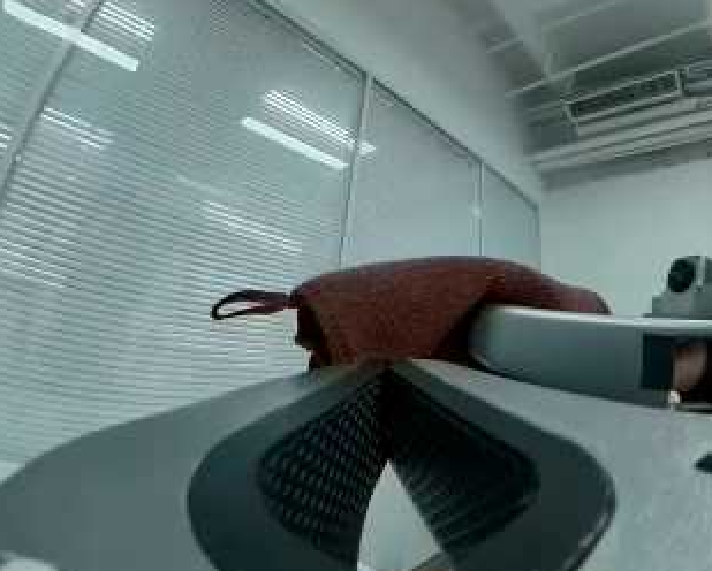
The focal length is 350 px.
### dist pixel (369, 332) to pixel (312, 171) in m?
about 1.21m

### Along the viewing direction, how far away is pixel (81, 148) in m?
about 0.76m

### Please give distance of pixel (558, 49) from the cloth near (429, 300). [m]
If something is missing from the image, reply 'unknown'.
about 2.96m

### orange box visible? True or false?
false

